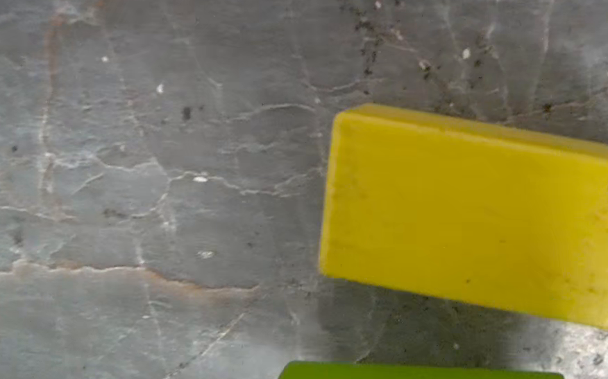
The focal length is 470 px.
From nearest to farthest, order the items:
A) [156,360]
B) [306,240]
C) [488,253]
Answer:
[488,253]
[306,240]
[156,360]

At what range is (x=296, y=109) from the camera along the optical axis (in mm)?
115

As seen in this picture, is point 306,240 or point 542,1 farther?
point 306,240

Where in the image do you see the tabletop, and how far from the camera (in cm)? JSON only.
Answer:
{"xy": [39, 161], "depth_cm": 14.0}

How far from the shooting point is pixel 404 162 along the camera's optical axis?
8.0 cm

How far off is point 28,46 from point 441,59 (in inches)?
3.97

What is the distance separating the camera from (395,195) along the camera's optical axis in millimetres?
81

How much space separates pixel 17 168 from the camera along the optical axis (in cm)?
14.2

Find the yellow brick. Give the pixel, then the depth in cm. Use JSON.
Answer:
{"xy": [495, 217], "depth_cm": 7.6}

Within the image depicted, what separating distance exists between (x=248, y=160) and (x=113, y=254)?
0.05 metres

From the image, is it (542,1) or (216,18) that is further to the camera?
(216,18)

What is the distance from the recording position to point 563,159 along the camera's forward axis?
7.1 centimetres

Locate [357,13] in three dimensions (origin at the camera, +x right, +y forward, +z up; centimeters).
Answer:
(1.3, 10.5, 3.7)

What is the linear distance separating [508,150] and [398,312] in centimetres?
5.8

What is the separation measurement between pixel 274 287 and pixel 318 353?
21 millimetres

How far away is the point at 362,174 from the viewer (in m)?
0.08

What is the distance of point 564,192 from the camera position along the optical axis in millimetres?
72

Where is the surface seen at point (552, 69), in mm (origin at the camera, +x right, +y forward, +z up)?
(55, 94, 25)

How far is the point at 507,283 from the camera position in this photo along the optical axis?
78mm
